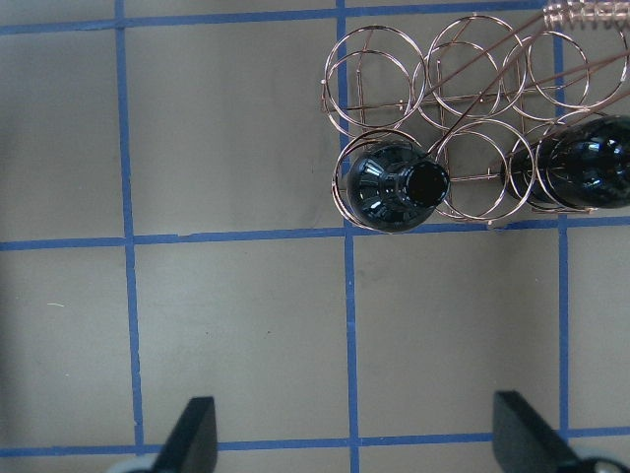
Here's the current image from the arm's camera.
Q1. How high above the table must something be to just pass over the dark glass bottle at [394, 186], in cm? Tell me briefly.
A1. Its top is 25.9 cm up.

